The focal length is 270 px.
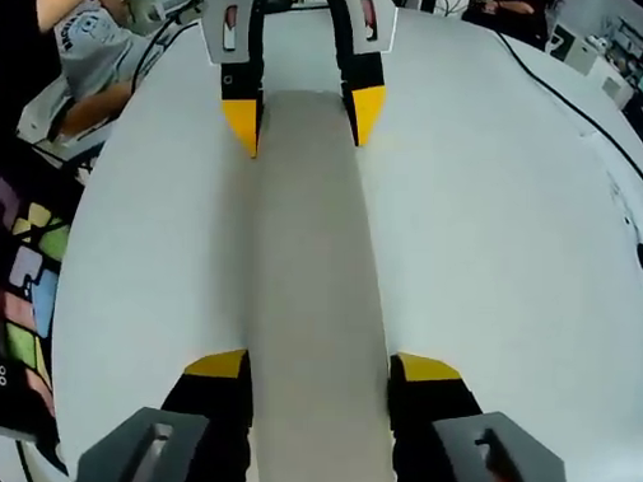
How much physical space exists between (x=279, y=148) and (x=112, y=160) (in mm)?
175

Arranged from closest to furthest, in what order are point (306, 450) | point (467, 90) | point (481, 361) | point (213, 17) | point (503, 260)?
1. point (306, 450)
2. point (213, 17)
3. point (481, 361)
4. point (503, 260)
5. point (467, 90)

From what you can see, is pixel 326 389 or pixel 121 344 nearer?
pixel 326 389

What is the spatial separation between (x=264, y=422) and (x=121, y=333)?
0.111m

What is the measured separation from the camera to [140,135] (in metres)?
0.191

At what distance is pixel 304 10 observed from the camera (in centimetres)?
31.7

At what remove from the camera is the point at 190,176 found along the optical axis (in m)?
0.169

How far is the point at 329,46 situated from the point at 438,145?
18.4 centimetres

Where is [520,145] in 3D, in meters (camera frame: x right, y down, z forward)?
(0.187, -0.089, 0.191)

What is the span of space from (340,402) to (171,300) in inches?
4.22

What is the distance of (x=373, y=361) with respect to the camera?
9.2cm

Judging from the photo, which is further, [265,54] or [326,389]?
[265,54]

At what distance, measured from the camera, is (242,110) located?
0.137m

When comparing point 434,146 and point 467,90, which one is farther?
point 467,90

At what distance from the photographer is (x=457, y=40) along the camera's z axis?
29.2 cm

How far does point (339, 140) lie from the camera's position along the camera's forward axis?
0.448ft

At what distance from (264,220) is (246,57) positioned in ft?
0.292

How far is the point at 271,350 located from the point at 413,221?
0.110 meters

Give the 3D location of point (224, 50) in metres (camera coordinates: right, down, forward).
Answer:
(-0.051, -0.100, 0.108)

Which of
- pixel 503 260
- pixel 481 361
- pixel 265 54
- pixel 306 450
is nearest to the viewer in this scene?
pixel 306 450

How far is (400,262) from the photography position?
0.473 ft

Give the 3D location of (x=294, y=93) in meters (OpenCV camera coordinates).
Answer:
(-0.017, -0.093, 0.151)

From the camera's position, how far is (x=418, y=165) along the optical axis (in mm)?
173
